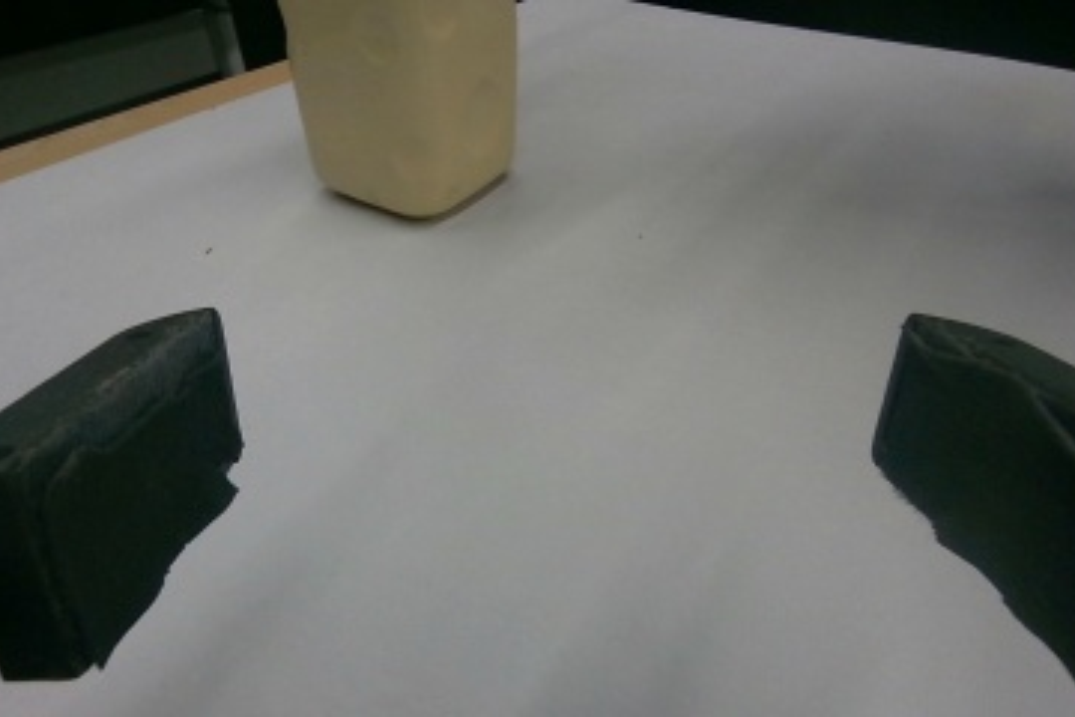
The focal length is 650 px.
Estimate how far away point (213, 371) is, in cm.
8.2
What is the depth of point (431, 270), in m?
0.277
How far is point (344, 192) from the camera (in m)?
0.310
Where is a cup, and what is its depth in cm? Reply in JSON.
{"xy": [404, 97], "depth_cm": 26.1}
